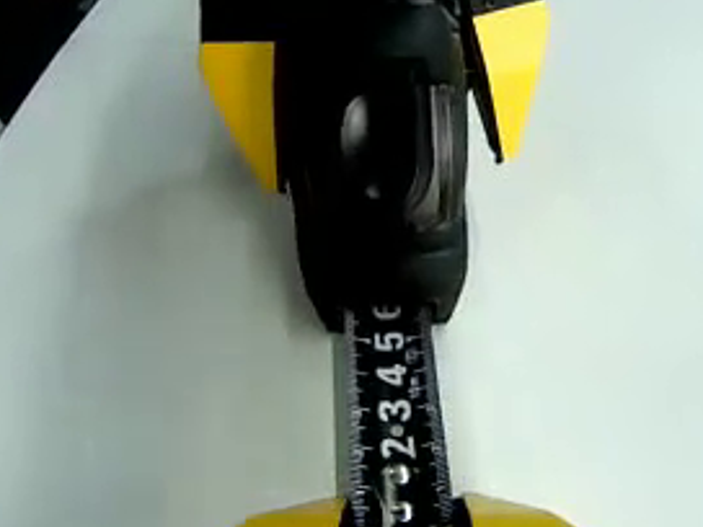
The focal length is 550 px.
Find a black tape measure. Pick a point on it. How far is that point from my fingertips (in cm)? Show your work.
Where the fingertips would meet: pixel (406, 494), depth ≈ 12.5 cm
Black tape measure: pixel (396, 422), depth ≈ 12.6 cm
Ahead = object depth - fingertip depth = 12.6 - 12.5 = 0.1 cm
Right of the fingertips ≈ -0.2 cm
Down from the fingertips ≈ -1.9 cm
Straight-line distance = √(ahead² + right² + down²) = √(0.1² + (-0.2)² + (-1.9)²) = 1.9 cm
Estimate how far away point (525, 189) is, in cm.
19.2
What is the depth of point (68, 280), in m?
0.173
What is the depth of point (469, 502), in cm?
10.3
